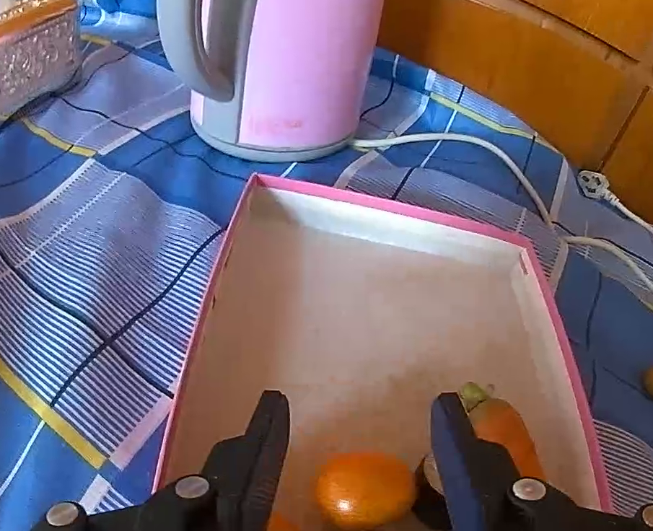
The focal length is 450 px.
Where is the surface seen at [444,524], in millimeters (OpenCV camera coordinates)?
(46, 104, 152)

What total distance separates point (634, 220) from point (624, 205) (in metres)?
0.045

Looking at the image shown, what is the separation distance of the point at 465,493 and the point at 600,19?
46.3 centimetres

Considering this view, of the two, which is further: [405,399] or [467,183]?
[467,183]

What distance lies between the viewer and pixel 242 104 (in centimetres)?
28.7

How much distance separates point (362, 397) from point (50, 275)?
0.587 feet

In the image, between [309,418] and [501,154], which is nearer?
[309,418]

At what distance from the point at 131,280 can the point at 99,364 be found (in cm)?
5.5

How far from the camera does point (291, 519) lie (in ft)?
0.496

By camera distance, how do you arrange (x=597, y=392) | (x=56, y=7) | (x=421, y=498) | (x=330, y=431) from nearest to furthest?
(x=421, y=498) < (x=330, y=431) < (x=597, y=392) < (x=56, y=7)

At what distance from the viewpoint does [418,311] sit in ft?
0.796

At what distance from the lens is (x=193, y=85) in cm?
25.5

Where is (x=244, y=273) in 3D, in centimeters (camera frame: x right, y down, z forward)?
(-4.2, 0.4, 22.8)

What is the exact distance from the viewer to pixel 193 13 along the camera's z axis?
20.3 cm

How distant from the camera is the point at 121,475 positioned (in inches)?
5.72

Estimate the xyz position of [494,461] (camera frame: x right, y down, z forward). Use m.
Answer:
(0.035, 0.041, 0.082)

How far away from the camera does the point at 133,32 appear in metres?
0.462

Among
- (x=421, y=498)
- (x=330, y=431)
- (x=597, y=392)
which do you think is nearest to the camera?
(x=421, y=498)

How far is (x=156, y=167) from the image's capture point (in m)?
0.293

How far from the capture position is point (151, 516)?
65mm

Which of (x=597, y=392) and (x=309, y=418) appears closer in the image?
(x=309, y=418)

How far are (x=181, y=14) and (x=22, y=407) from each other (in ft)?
0.683

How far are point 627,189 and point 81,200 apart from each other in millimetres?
534
